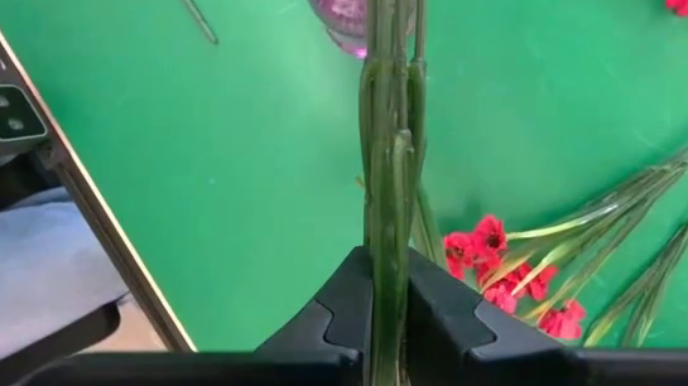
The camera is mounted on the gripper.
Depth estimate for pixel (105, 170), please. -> 13.5 inches from the camera.
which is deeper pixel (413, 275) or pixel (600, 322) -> Pixel (600, 322).
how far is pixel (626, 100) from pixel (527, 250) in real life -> The distance is about 4.9 inches.
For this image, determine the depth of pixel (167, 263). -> It's about 13.9 inches away.
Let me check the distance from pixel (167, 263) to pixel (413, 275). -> Just about 12.5 inches.
